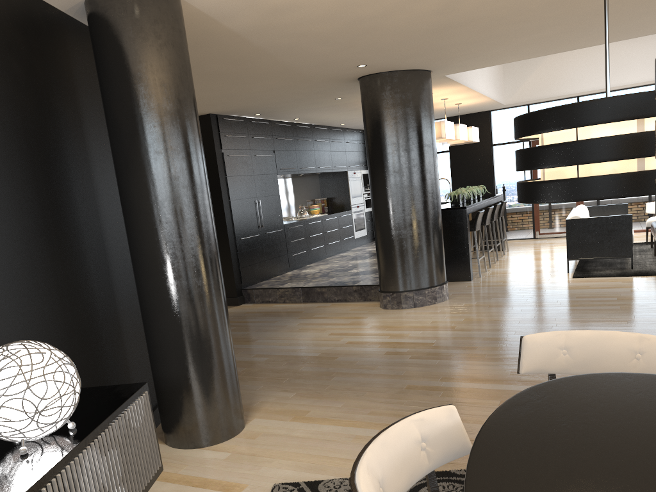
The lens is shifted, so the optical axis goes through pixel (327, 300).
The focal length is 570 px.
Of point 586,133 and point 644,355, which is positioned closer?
point 586,133

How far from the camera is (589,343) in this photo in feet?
7.93

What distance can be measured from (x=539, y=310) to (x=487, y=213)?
3.20 metres

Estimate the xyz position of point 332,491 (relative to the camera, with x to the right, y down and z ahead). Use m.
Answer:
(0.02, 0.98, 2.89)

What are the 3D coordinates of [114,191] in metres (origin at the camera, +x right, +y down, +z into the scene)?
(-1.43, -0.73, 3.80)

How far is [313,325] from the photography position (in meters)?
6.56

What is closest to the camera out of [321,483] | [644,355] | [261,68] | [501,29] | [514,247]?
[644,355]

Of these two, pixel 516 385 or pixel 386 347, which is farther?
pixel 386 347

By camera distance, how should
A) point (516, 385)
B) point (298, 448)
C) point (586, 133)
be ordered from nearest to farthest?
point (586, 133) < point (298, 448) < point (516, 385)

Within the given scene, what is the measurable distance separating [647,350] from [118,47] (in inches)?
121

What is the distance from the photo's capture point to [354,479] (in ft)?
4.74

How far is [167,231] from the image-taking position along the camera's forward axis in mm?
3363

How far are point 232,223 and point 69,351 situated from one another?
5376mm

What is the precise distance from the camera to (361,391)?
4.30 m

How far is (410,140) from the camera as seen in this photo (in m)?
6.52

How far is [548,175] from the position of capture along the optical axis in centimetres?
170

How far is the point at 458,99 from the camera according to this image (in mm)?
9455

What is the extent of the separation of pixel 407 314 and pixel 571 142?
511 cm

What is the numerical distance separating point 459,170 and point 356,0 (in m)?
8.90

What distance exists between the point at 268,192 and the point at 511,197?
567cm

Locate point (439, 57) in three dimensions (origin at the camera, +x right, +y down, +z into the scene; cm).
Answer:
(117, -254, 591)

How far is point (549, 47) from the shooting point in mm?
6040

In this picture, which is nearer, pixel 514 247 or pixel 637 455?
pixel 637 455
